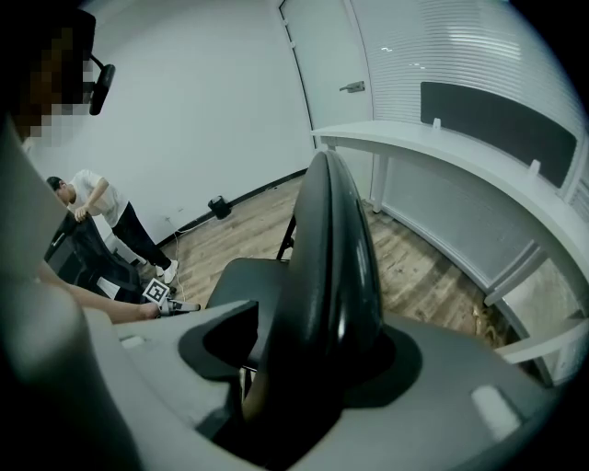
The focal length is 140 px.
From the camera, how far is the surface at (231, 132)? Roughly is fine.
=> It's 1.3 m away.
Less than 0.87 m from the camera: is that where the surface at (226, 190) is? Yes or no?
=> No.
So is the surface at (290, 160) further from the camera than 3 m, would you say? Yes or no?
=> No.
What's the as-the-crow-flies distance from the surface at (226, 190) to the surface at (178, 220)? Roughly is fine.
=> About 0.8 m, straight-line.
